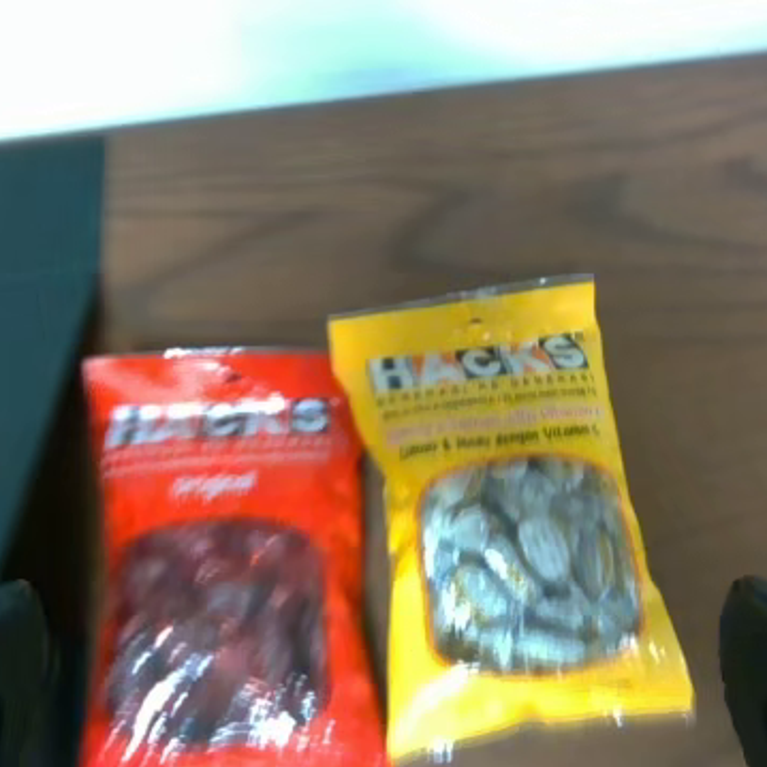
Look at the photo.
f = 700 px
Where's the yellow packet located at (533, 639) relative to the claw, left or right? right
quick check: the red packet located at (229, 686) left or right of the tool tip left
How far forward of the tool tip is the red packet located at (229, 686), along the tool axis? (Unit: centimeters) roughly 9.8 centimeters
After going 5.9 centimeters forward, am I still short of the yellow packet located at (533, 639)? yes
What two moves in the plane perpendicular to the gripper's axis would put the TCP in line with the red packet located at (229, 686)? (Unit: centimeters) 4.9 centimeters left; 12.1 centimeters down
